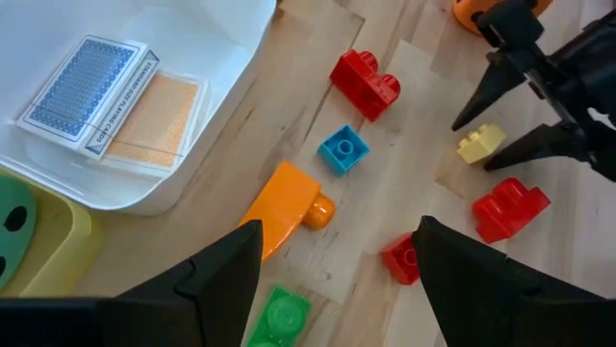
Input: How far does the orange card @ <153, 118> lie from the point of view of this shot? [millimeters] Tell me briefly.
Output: The orange card @ <153, 118> sits 241 mm from the camera.
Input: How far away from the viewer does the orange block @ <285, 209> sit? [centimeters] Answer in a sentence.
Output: Measured from the camera, the orange block @ <285, 209> is 23.5 cm away.
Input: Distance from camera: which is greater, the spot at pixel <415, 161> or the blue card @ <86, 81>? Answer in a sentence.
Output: Of the spot at pixel <415, 161> and the blue card @ <86, 81>, the one with the larger depth is the spot at pixel <415, 161>.
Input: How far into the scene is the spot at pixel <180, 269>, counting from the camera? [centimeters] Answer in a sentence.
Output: The spot at pixel <180, 269> is at a depth of 6.9 cm.
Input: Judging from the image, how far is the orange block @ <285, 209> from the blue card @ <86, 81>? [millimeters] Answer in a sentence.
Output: Taking depth into account, the orange block @ <285, 209> and the blue card @ <86, 81> are 172 mm apart.
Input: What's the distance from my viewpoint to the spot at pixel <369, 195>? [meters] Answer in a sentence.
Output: In camera coordinates, the spot at pixel <369, 195> has a depth of 0.287 m.
